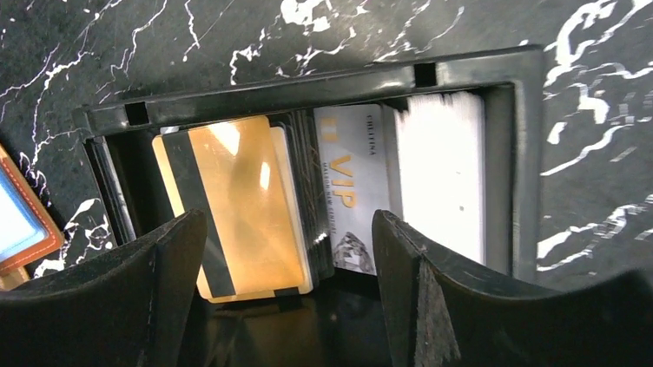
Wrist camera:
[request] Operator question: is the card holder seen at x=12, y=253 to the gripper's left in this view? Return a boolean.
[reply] true
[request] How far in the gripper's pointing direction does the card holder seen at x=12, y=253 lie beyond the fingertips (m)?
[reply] 0.022m
